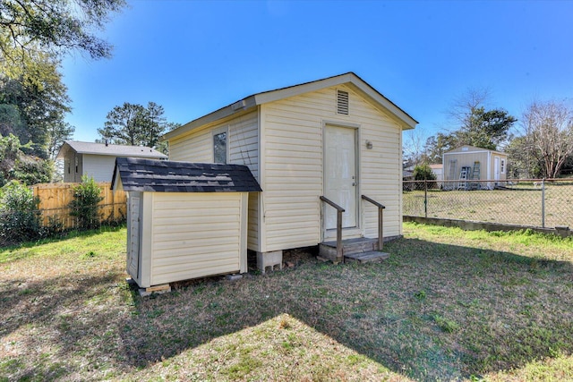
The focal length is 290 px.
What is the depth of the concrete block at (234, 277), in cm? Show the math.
Opposite edges: (225, 278), (243, 275)
Physical size ≈ 26.1 cm
Size in pixels = √((243 − 225)² + (278 − 275)²) = 18 px
Depth = focal length × physical size ÷ size in pixels = 290 × 26.1 ÷ 18 = 420.5 cm
